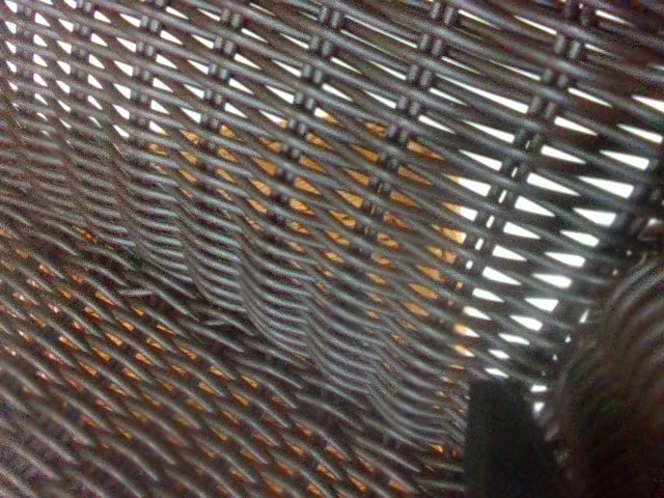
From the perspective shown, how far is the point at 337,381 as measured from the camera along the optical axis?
0.579 feet

